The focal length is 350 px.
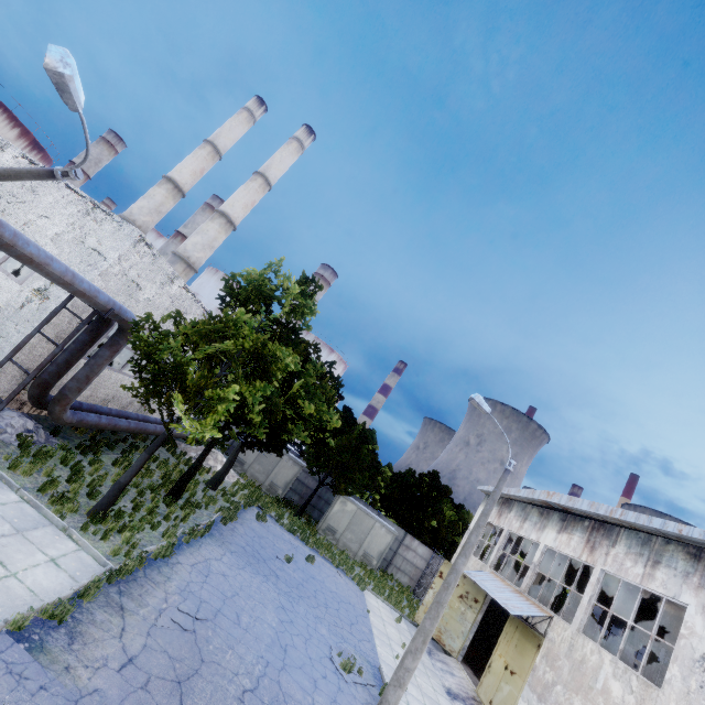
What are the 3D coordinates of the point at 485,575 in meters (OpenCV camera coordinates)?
(7.61, 12.79, 20.22)

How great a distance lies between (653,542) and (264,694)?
14.3 meters

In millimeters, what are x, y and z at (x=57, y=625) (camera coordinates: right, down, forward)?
(-5538, 5124, 6625)

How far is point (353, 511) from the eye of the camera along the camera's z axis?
27.9m

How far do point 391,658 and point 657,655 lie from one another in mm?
20605

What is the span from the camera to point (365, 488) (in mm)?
28703

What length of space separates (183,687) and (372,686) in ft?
25.3

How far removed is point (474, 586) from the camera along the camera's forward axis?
68.2 ft

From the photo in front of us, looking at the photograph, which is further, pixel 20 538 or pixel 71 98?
pixel 20 538

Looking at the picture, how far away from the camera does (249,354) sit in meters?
11.3

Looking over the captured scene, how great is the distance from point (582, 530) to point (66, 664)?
63.8 feet

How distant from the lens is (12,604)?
21.1 feet

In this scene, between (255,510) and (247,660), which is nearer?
(247,660)

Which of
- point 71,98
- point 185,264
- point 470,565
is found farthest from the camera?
point 185,264

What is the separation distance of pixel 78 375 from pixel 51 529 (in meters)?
5.40

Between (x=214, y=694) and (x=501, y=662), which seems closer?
(x=214, y=694)

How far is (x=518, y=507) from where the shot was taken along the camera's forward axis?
22.9 m

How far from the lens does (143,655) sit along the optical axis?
7234mm

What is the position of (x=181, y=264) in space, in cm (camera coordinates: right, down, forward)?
(-1652, -845, 3400)

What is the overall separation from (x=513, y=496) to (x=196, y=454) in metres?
21.4

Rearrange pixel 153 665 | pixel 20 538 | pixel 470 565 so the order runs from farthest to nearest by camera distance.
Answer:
pixel 470 565 → pixel 20 538 → pixel 153 665

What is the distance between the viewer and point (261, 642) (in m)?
10.2

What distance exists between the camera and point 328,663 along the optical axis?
11516 millimetres
